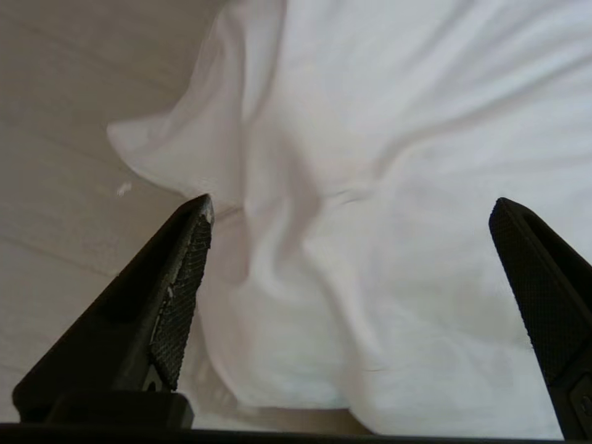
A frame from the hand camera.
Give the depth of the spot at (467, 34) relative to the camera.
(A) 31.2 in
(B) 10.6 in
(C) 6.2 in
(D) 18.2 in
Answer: B
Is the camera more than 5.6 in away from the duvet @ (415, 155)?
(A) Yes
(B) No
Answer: A
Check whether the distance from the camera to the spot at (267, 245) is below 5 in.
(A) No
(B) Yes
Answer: A
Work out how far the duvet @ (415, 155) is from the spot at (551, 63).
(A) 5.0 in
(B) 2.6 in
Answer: A
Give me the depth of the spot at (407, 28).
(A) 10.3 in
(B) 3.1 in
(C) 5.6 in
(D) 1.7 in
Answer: A
